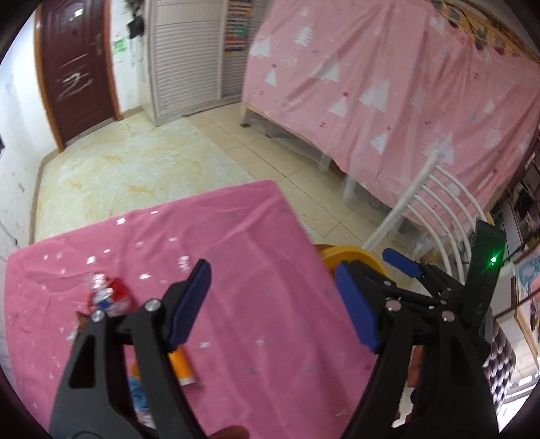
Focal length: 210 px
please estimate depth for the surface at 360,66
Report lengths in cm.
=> About 95.3 centimetres.
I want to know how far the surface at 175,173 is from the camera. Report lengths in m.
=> About 1.365 metres.
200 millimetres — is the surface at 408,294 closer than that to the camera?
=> Yes.
